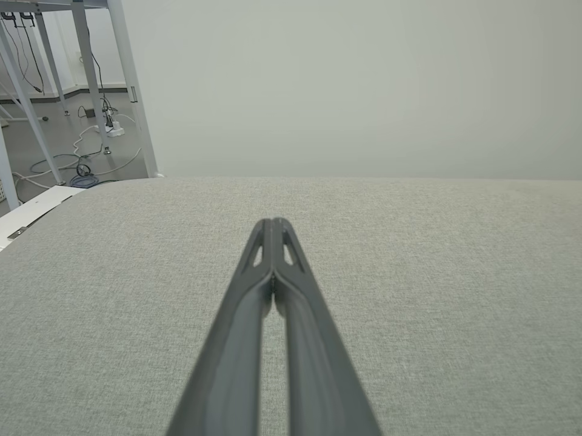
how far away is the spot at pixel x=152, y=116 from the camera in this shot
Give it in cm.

65.0

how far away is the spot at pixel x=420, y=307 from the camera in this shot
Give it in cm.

25.8

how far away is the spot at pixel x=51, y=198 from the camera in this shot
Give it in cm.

77.1

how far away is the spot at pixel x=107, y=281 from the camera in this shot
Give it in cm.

27.2

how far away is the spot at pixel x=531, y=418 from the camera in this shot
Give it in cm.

19.6

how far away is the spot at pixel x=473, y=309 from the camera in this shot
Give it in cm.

25.9

